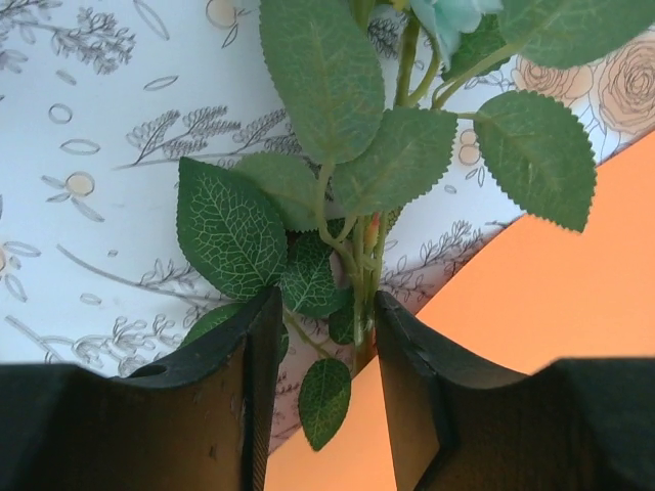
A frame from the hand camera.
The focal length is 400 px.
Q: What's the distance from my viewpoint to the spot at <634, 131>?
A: 16.2 centimetres
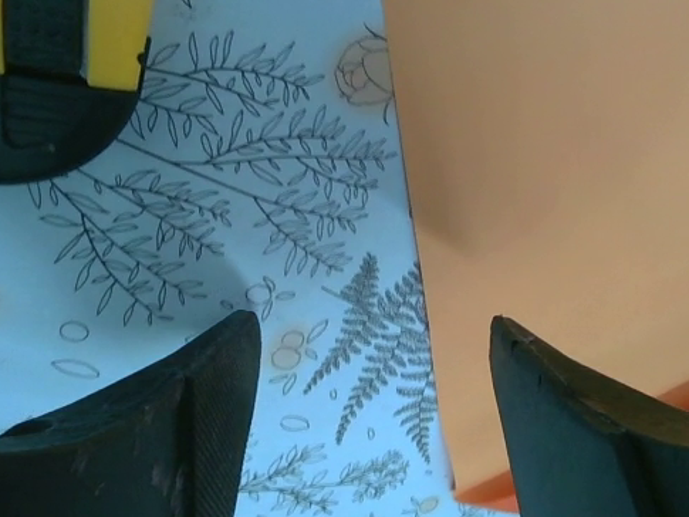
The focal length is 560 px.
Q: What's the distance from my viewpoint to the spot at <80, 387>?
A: 14.6 centimetres
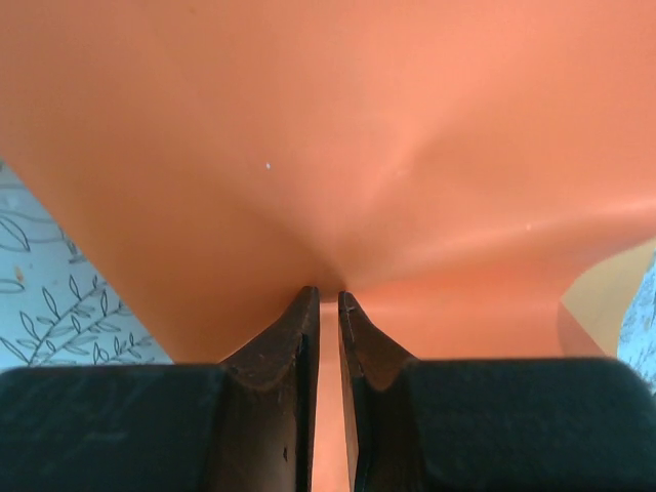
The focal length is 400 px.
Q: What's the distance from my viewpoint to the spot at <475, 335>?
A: 21.5 centimetres
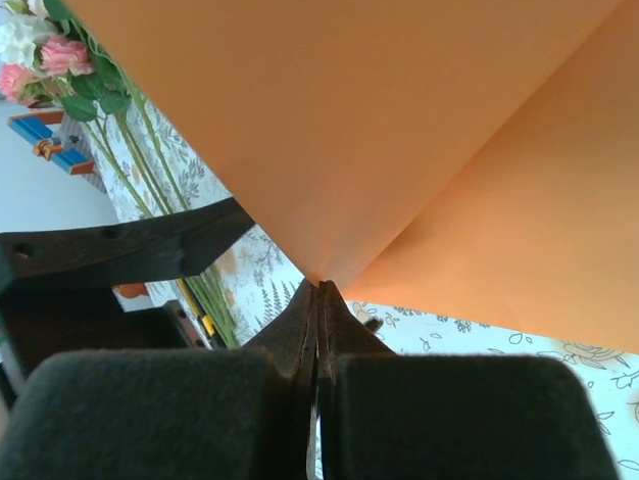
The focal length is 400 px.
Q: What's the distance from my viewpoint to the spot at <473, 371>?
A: 3.4 centimetres
